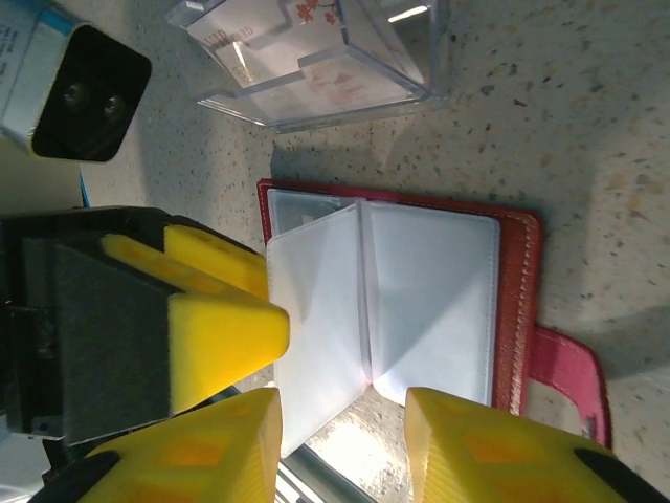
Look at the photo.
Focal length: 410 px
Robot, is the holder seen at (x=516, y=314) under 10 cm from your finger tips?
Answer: yep
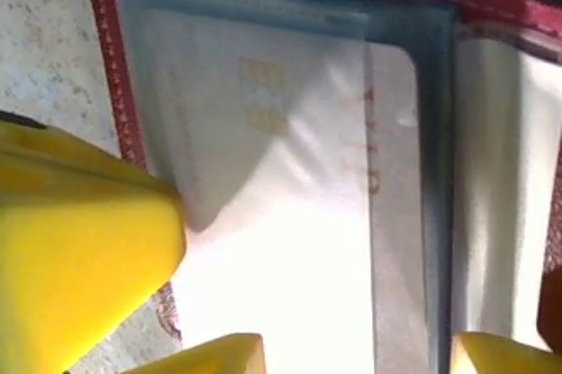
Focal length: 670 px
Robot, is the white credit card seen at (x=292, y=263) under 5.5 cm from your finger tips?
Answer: yep
